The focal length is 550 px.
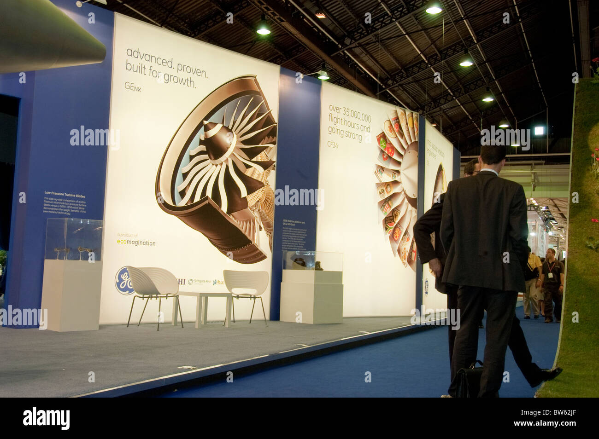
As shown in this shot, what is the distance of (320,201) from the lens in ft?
30.4

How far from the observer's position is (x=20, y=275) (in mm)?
6203

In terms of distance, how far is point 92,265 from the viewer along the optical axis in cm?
616

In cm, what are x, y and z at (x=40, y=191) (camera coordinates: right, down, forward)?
(-299, -33, 634)

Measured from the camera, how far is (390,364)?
4914 millimetres

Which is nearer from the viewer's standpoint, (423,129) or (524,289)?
(524,289)

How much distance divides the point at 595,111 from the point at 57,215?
230 inches

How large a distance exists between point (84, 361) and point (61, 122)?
3534mm

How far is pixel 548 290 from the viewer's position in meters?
10.6

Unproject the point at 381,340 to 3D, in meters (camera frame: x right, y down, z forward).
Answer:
(1.01, 1.50, 6.81)

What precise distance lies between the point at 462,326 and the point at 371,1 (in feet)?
34.3

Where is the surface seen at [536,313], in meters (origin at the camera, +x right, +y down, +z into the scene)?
(4.89, 1.95, 11.36)

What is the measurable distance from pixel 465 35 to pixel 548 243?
27686 mm

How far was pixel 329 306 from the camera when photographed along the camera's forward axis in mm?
8125

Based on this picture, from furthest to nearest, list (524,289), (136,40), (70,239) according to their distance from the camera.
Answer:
(136,40)
(70,239)
(524,289)

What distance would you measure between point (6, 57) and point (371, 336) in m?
5.61

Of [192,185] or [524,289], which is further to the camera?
[192,185]

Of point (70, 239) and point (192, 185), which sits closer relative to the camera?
point (70, 239)

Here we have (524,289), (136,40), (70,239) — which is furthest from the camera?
(136,40)

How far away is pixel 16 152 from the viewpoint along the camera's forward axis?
20.9ft

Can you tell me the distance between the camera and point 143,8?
36.5 ft

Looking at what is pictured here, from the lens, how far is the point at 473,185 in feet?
9.54

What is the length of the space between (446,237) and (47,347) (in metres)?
3.63
